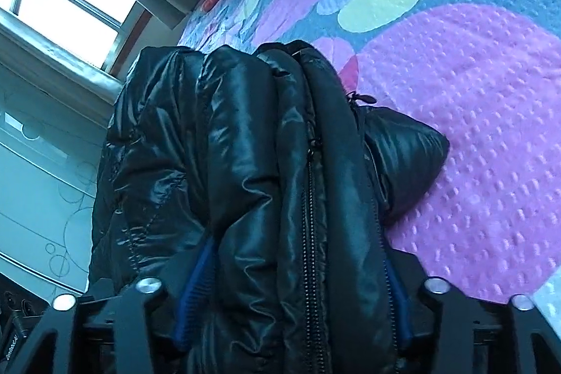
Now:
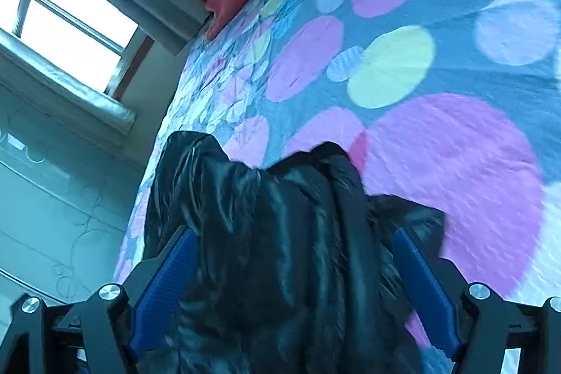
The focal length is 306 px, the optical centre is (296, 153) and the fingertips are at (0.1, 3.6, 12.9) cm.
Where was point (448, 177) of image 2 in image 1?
[465, 95]
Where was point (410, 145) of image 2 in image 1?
[413, 63]
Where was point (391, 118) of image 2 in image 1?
[387, 38]
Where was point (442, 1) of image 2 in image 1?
out of view
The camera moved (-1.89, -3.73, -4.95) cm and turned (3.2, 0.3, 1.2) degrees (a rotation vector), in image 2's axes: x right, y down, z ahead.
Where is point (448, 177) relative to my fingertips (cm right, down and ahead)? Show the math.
Same point in image 1: (465, 95)
Lens distortion: too large to triangulate
Depth ≈ 17.5 cm
Right of the camera ≈ 9.6 cm
Down from the camera ≈ 1.6 cm
From the fingertips = (right, down, depth) - fingertips = (9.6, 1.6, 17.5) - (0.1, 3.6, 12.9) = (9.5, -2.0, 4.6) cm
Between the fingers? no
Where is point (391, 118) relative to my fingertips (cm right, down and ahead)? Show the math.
Same point in image 1: (387, 38)
Lens distortion: too large to triangulate
Depth ≈ 23.6 cm
Right of the camera ≈ 7.6 cm
Down from the camera ≈ -2.8 cm
From the fingertips = (right, down, depth) - fingertips = (7.6, -2.8, 23.6) - (0.1, 3.6, 12.9) = (7.5, -6.4, 10.7) cm
Between the fingers? no
